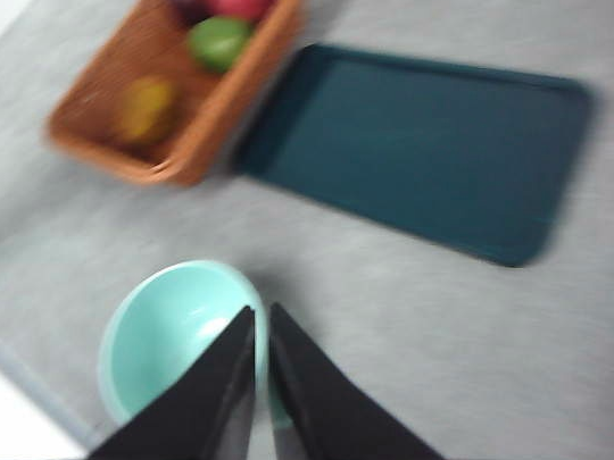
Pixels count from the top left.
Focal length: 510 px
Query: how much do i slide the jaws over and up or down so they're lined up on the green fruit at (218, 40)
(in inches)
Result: 1.5in to the left and 1.4in up, then it's aligned.
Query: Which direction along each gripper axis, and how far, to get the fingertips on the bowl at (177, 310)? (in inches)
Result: The hand-frame displacement from the fingertips to the bowl at (177, 310) is 2.5in to the left, 6.1in down and 9.4in forward.
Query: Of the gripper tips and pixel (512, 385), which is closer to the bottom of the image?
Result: Pixel (512, 385) is nearer the bottom of the image than the gripper tips.
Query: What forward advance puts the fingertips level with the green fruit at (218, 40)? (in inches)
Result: 16.2in in the pointing direction.
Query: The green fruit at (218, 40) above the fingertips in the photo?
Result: Yes.
